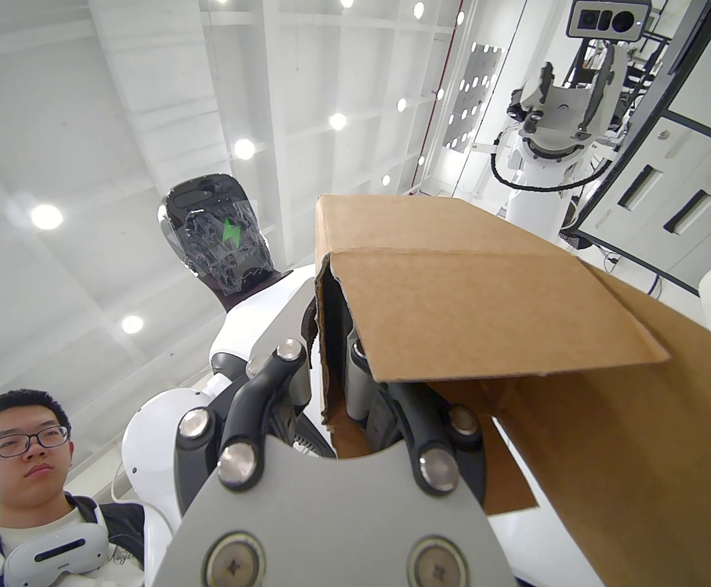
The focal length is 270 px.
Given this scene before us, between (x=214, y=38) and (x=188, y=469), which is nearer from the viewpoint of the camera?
(x=188, y=469)

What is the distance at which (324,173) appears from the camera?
14.978ft

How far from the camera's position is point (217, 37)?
3.132 metres

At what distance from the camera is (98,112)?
280.2 centimetres

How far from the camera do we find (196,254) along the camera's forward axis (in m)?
0.454

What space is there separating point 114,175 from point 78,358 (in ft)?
8.157

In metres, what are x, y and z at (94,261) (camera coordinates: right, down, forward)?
(-3.256, -0.273, 3.278)

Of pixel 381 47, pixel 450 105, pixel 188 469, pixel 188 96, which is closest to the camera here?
pixel 188 469

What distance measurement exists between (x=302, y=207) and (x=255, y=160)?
1004mm

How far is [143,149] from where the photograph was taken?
321.3cm

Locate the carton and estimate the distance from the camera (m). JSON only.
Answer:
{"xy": [472, 289], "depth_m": 0.082}

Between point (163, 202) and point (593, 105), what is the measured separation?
1.890ft

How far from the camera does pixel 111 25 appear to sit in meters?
2.499

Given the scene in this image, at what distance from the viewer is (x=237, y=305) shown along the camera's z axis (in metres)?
0.455

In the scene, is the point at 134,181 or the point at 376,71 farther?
the point at 376,71

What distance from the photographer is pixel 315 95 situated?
151.49 inches

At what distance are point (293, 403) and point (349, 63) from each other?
5116 mm

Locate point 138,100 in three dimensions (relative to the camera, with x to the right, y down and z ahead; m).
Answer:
(-2.482, -2.175, 2.979)
